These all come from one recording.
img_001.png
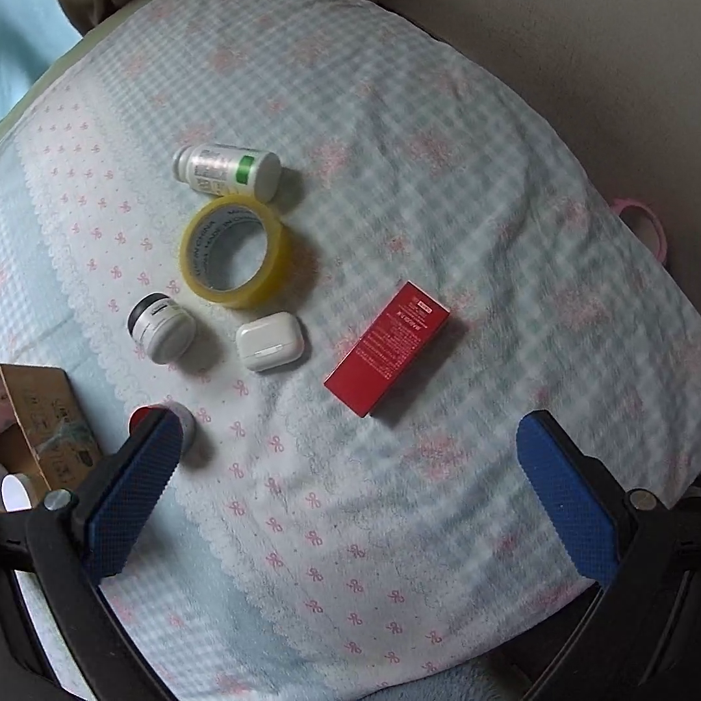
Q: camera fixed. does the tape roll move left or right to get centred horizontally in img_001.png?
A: right
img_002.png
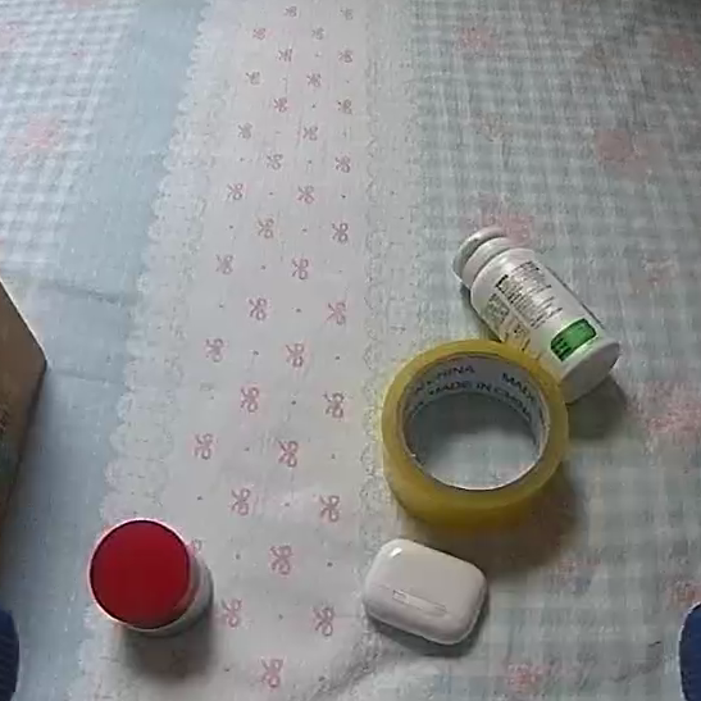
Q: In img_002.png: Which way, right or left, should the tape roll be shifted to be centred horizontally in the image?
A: left
